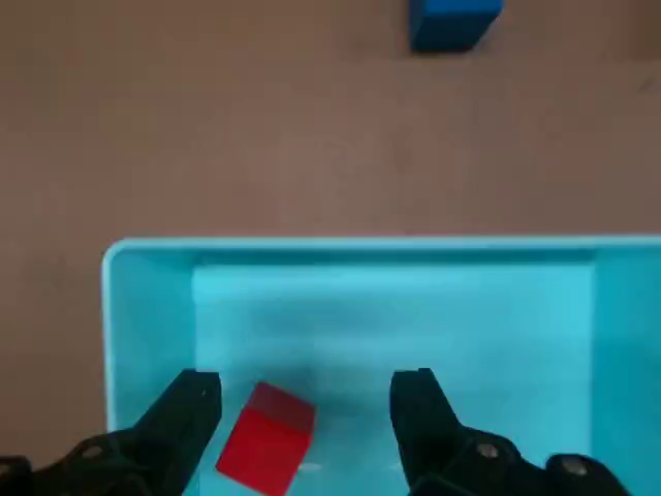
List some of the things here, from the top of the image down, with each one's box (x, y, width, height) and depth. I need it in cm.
light blue plastic bin: [102, 238, 559, 258], 30.1 cm
red cube: [216, 382, 99, 114], 25.4 cm

